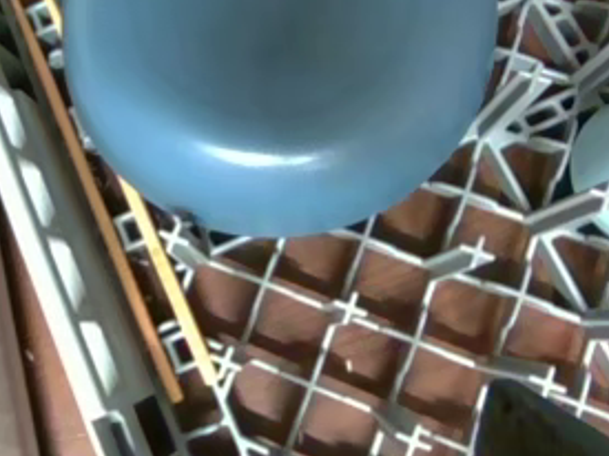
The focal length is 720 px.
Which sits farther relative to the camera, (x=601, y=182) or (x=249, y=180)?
(x=601, y=182)

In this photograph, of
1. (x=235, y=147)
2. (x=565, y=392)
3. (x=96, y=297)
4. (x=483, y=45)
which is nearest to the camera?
(x=235, y=147)

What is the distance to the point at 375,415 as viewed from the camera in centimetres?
36.0

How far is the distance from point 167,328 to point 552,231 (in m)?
0.19

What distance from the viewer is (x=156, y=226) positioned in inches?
14.44

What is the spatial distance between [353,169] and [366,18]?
0.06 meters

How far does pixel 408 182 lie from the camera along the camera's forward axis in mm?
304

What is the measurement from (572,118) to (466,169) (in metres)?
0.06

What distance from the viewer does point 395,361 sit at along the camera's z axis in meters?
0.37

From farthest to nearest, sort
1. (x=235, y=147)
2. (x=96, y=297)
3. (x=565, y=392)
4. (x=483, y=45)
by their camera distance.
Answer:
(x=565, y=392), (x=96, y=297), (x=483, y=45), (x=235, y=147)

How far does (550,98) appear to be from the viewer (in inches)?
15.02

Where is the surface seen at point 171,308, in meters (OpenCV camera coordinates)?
(-0.069, 0.041, 0.367)

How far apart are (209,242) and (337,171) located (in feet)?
0.35

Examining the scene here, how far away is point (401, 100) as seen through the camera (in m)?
0.29

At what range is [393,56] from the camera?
28.6 centimetres

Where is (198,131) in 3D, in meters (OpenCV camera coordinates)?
(-0.042, -0.038, 0.280)

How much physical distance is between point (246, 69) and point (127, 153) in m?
0.06

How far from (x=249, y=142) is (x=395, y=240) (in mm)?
126

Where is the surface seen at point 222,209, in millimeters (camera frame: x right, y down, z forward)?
(-35, -8, 298)

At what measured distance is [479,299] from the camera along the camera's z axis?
377 millimetres

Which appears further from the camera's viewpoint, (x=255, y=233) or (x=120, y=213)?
(x=120, y=213)

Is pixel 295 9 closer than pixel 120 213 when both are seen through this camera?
Yes

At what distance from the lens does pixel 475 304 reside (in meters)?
0.38
